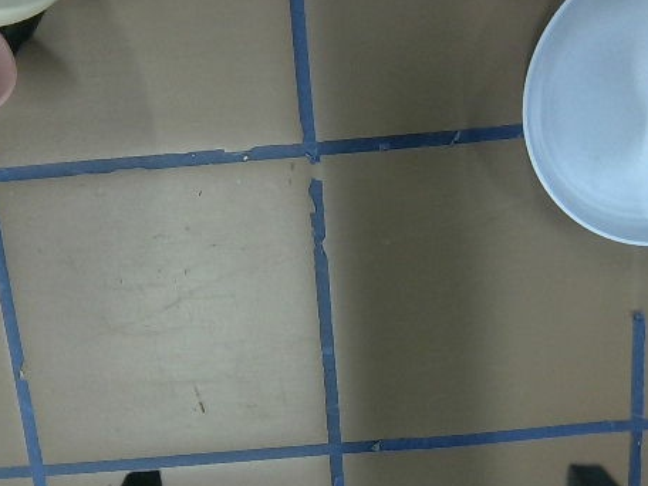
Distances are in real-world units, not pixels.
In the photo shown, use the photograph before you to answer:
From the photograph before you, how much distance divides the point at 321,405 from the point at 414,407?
0.238 feet

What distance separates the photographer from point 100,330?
0.50m

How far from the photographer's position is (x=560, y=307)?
0.51 meters

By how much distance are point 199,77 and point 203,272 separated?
141 millimetres

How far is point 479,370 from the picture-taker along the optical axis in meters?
0.51

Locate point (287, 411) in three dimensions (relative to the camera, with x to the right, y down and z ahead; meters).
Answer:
(-0.029, 0.132, 0.517)

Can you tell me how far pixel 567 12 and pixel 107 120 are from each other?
0.32 meters

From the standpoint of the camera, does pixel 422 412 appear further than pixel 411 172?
Yes

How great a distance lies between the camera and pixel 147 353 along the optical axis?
50.3cm

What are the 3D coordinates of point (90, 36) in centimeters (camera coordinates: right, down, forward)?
(-16.2, -14.3, 45.3)

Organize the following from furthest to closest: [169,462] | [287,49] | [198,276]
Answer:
[169,462] → [198,276] → [287,49]

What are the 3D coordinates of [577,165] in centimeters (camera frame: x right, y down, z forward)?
(18.1, -5.5, 47.5)

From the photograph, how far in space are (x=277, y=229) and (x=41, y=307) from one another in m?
0.19

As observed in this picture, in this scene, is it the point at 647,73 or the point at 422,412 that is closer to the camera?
the point at 647,73

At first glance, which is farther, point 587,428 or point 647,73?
point 587,428

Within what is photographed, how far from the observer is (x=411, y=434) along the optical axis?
1.719 ft

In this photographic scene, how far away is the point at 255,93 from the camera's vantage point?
46.5cm

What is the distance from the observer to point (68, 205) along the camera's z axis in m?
0.48

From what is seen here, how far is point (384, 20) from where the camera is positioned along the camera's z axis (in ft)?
1.50

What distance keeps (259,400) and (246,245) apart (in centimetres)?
12.4

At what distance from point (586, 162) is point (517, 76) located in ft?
0.26

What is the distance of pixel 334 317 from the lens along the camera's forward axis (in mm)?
502

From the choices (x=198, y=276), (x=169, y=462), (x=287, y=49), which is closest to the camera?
(x=287, y=49)
